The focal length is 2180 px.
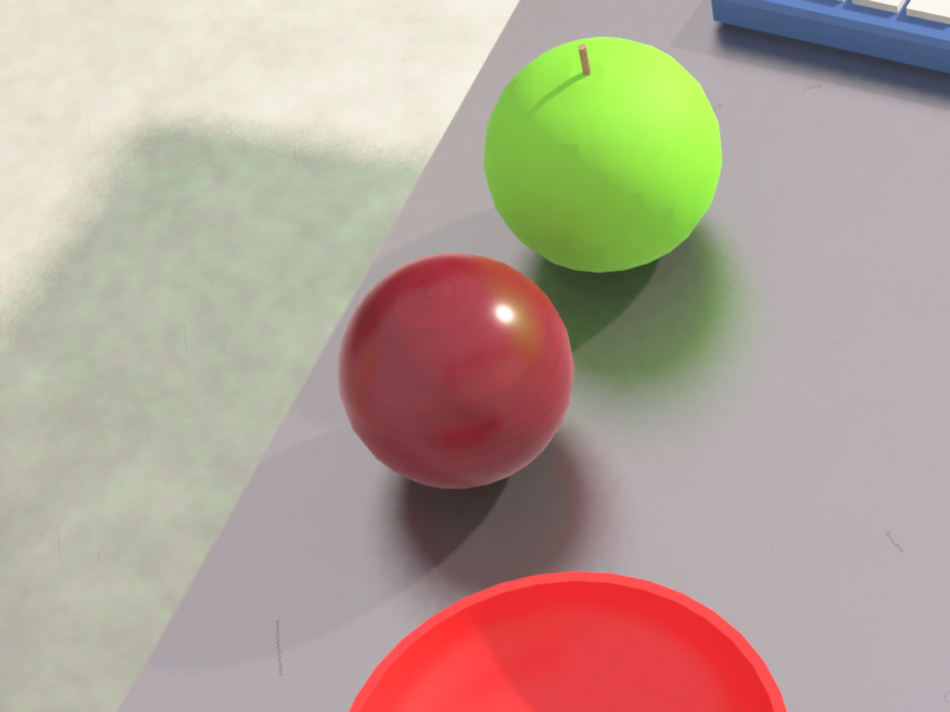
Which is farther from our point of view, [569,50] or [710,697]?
[569,50]

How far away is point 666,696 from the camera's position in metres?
0.565

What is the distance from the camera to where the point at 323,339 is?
161.8 centimetres

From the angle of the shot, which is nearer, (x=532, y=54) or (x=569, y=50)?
(x=569, y=50)

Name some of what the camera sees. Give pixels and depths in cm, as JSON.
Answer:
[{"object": "ball", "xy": [455, 371], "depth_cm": 58.5}]

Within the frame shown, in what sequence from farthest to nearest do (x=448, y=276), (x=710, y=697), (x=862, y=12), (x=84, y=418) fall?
1. (x=84, y=418)
2. (x=862, y=12)
3. (x=448, y=276)
4. (x=710, y=697)

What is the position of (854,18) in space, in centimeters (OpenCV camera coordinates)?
(12.5, -11.1, 71.7)

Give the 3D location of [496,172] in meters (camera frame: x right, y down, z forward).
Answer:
(0.007, -0.055, 0.652)

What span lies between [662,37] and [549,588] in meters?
0.250

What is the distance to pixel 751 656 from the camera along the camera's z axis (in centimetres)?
54.5

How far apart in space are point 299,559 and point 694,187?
159 mm

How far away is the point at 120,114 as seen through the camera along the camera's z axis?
1.833 m

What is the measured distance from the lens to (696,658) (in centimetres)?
56.1

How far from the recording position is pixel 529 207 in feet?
2.115

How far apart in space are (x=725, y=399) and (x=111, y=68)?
132.2cm

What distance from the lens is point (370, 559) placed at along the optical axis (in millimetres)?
622

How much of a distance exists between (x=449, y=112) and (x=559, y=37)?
100.7cm

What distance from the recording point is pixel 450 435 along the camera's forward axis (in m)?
0.590
